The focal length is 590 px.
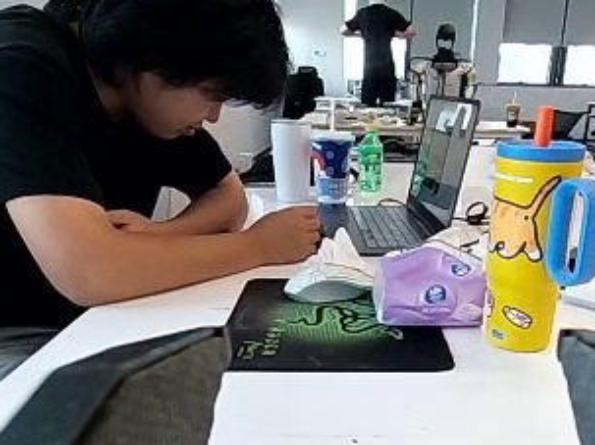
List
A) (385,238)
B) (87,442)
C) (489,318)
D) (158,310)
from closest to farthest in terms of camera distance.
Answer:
(87,442) < (489,318) < (158,310) < (385,238)

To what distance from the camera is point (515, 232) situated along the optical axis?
1.802 feet

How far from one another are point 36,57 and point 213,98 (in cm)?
20.9

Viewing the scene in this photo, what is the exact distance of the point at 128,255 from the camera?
74.4 cm

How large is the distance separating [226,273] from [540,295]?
43.3 centimetres

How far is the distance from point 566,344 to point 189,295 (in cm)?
70.0

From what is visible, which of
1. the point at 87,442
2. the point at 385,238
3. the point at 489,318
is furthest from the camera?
the point at 385,238

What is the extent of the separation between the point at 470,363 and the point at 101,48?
625mm

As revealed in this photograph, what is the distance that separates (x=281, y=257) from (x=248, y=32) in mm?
301

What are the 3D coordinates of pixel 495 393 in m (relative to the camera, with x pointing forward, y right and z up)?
(0.490, 0.173, -0.149)

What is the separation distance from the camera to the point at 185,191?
99.0cm

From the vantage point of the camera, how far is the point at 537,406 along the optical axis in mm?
468

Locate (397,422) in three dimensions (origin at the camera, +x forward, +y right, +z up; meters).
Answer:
(0.452, 0.079, -0.160)

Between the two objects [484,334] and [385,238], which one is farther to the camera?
[385,238]

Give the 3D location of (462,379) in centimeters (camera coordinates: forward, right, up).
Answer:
(51.8, 15.1, -14.4)

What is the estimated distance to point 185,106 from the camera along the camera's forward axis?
0.871 meters

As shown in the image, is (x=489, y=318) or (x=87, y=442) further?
(x=489, y=318)

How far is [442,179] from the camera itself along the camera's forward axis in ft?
3.455

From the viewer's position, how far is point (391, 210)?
46.79 inches

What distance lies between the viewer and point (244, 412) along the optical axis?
1.564 feet

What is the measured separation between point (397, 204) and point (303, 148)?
225mm

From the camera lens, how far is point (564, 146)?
1.750ft
